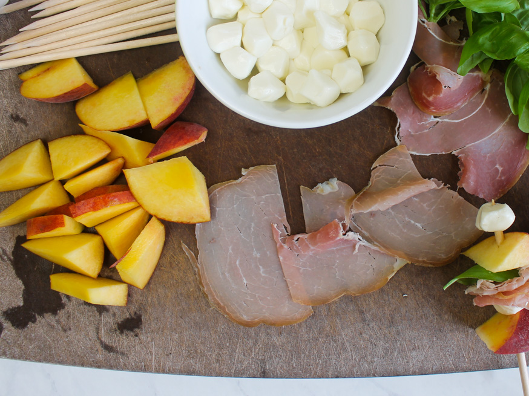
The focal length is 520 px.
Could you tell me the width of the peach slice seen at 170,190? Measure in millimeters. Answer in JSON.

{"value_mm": 41}

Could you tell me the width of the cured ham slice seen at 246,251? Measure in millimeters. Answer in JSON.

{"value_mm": 59}

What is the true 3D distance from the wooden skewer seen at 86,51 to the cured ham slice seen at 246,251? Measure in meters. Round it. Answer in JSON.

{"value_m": 0.16}

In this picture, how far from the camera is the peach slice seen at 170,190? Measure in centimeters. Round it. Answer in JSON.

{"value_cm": 32}

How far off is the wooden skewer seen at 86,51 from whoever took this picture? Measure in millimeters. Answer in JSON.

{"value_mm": 325}

